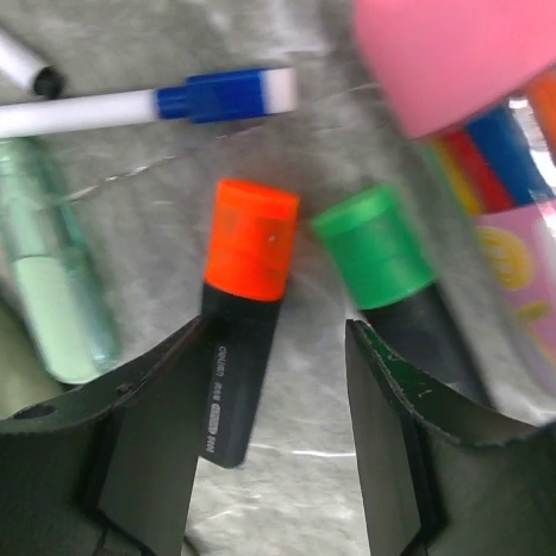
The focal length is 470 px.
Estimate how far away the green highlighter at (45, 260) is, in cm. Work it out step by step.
True span ≈ 2.5 cm
Edges: (12, 272), (86, 247)
Span in pixels = sqrt((86 - 12)^2 + (272 - 247)^2) = 78 px
Distance = focal length * true span / span in pixels = 470 * 2.5 / 78 = 15.1 cm
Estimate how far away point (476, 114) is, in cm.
9.9
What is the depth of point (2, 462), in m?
0.047
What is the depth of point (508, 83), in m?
0.093
